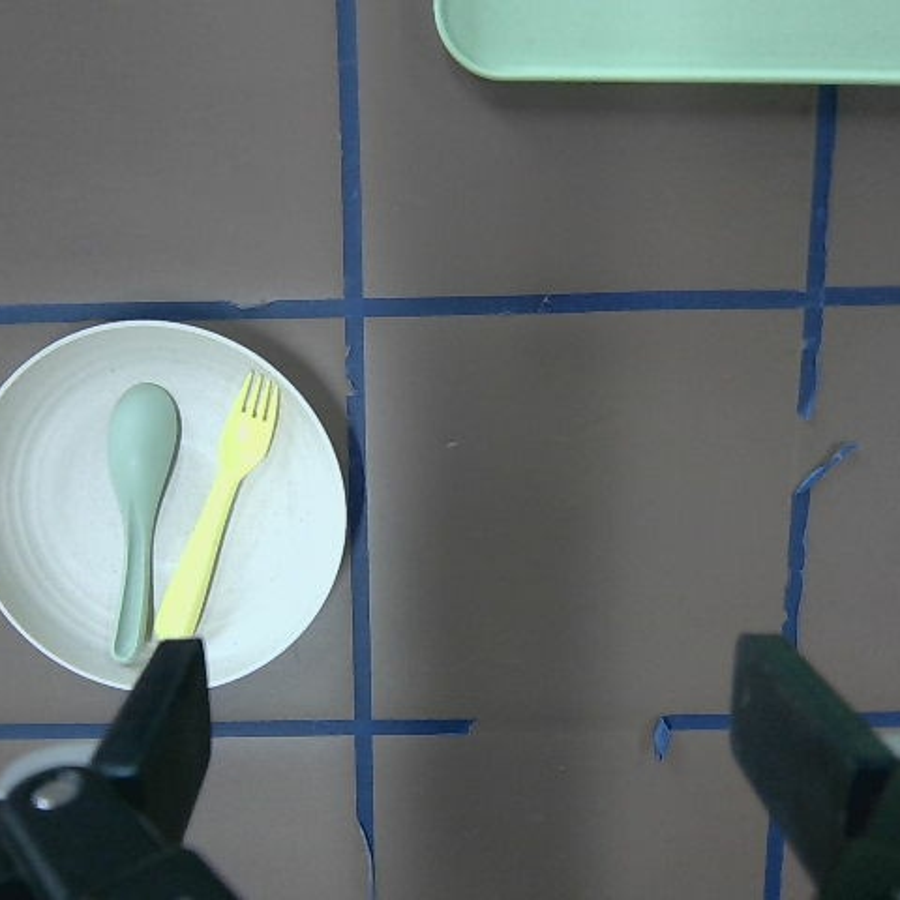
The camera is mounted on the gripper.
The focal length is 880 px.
what sideways move puts the gripper in line with the fork, in centimetres? Digits only. Count right as positive.
-10.0
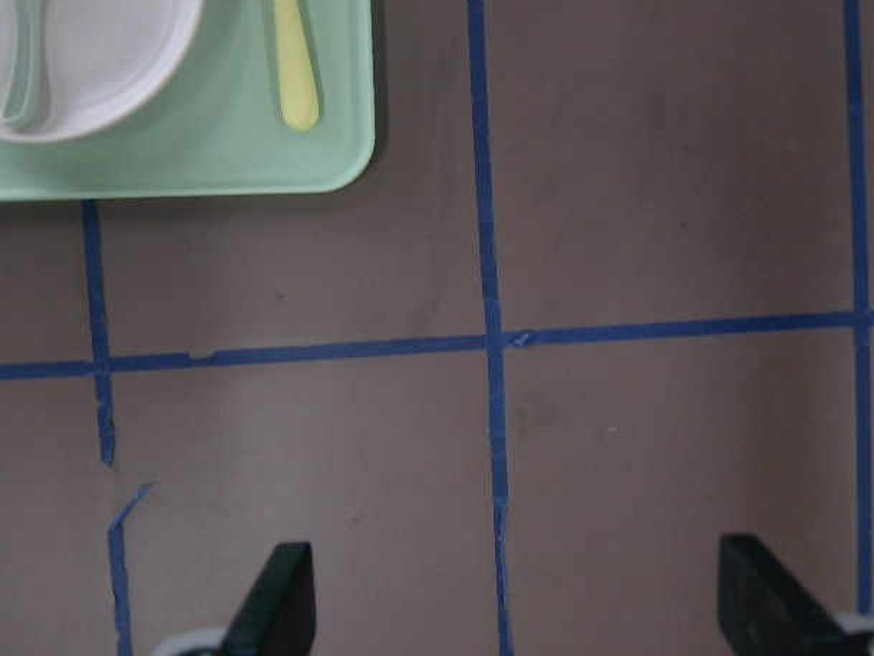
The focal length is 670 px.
what sideways move puts the gripper in line with the plate located at x=119, y=23, in centimetres? Digits only. Use signs: + is right.
-22.0
